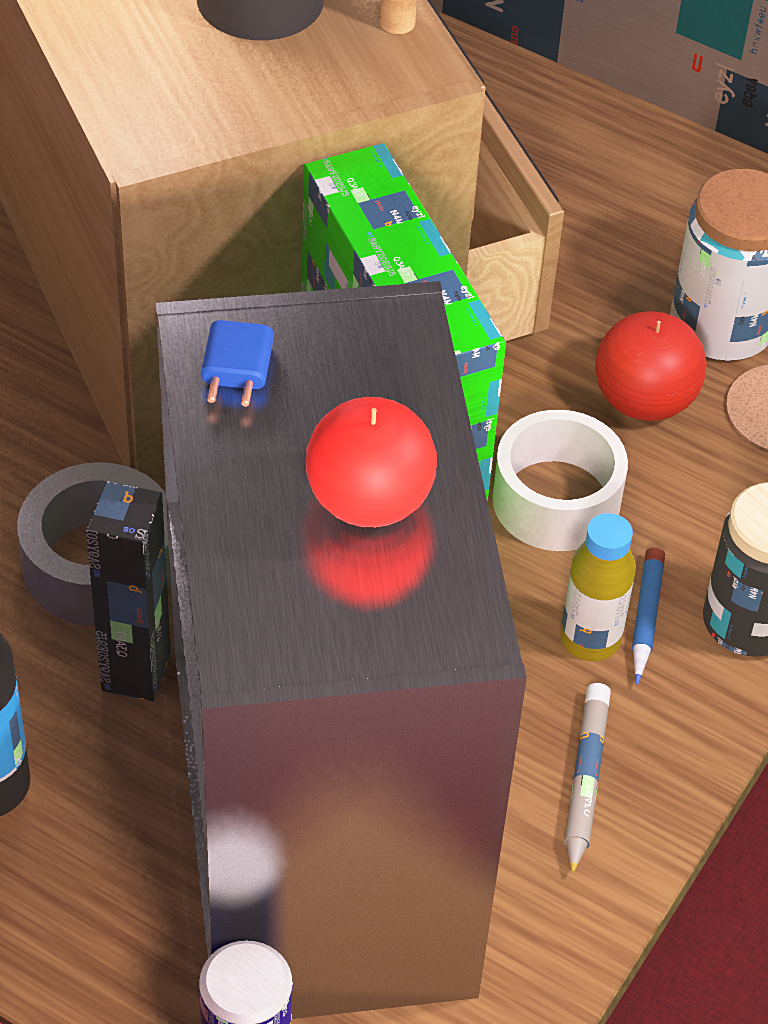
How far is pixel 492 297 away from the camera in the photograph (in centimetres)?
179.0

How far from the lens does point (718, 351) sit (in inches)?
72.26

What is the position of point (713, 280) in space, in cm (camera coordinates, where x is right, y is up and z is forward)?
(24.7, 17.4, 178.2)

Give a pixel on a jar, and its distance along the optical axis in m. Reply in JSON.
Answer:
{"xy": [726, 266], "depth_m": 1.766}

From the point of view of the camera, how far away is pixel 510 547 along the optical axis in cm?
172.7

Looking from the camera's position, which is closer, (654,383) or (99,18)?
(99,18)

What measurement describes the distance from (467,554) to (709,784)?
411mm

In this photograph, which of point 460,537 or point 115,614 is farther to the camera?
point 115,614

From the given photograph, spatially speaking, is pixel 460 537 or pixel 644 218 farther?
pixel 644 218

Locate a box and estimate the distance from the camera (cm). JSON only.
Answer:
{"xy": [129, 590], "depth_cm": 153.4}

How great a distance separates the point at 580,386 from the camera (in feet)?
5.996

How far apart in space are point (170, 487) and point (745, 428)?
0.512m

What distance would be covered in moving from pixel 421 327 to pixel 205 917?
1.366ft

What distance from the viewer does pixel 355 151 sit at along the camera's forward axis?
1.573 meters

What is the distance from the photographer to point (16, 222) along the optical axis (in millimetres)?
1888

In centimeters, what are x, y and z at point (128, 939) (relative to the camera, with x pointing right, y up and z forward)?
(-16.3, -27.3, 151.7)

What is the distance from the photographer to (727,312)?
5.909ft

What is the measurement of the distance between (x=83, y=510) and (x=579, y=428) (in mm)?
367

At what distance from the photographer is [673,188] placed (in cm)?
196.9
